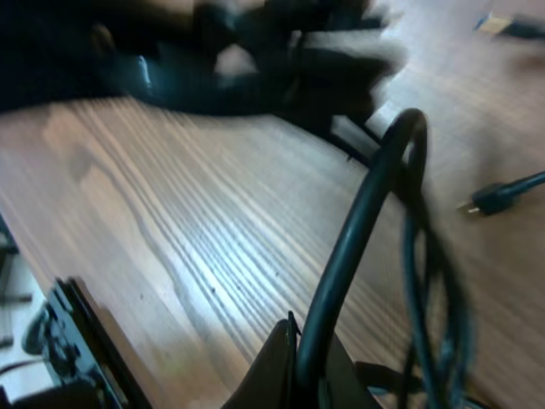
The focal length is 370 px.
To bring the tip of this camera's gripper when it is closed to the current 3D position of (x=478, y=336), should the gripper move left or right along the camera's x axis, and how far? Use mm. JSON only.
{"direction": "right", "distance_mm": 111}

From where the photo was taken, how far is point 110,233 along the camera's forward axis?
16.03 inches

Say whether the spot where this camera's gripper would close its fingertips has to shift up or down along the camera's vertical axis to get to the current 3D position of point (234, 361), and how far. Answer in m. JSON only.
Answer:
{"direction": "down", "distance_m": 0.092}

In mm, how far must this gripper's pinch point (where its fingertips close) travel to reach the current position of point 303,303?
179

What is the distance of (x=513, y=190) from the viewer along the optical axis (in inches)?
7.74

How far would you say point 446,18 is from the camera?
227mm

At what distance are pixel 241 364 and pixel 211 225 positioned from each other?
0.12 metres

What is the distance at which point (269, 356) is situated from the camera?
0.07 m

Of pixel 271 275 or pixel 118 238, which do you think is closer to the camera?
pixel 271 275

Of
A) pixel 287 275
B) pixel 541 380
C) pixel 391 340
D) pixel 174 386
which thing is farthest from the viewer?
pixel 174 386

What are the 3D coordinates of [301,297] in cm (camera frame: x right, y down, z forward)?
(2.2, 6.8, 27.0)

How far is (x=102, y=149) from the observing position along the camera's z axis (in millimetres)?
429

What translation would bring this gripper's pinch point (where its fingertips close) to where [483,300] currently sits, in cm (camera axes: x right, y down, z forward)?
(11.4, 2.1, 10.8)

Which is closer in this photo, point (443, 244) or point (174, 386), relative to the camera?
point (443, 244)

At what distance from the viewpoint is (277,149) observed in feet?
0.96

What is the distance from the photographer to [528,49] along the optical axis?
199 millimetres

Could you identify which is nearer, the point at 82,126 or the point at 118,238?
the point at 118,238

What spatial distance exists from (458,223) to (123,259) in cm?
32.1

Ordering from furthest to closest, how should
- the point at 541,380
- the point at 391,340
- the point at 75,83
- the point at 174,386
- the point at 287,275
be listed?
the point at 174,386
the point at 287,275
the point at 391,340
the point at 541,380
the point at 75,83

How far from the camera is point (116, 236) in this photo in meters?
0.40

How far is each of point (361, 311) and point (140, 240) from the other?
0.24 meters

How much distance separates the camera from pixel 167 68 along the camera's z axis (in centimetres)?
8.3

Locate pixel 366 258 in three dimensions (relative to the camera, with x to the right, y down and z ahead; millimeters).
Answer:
(64, 36, 244)

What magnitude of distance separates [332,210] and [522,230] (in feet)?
0.39

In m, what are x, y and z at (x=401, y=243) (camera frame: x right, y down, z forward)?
(0.084, 0.025, 0.232)

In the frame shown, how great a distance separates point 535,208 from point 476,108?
0.224 feet

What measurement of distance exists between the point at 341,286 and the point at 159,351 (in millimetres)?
316
